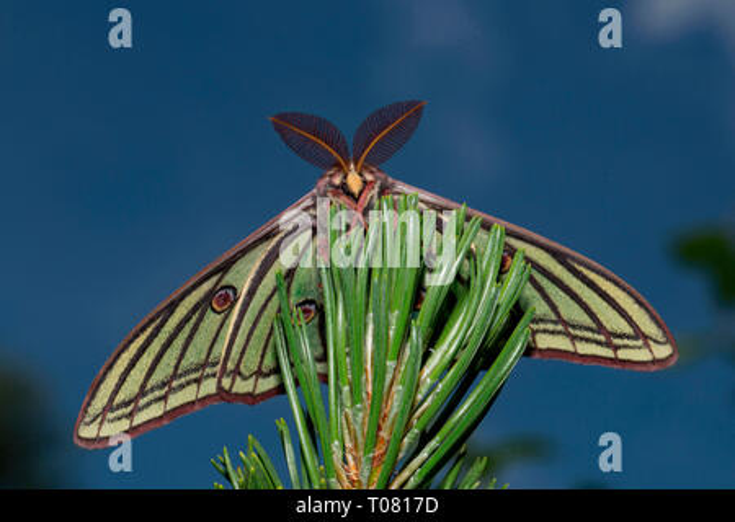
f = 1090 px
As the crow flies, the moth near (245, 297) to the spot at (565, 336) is 3.9 centimeters.
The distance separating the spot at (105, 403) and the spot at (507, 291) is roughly 5.4 centimeters.
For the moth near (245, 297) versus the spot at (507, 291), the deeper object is the moth near (245, 297).
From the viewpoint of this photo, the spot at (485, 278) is 10.7 centimeters away.
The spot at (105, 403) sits 13.3 centimeters from the camera.
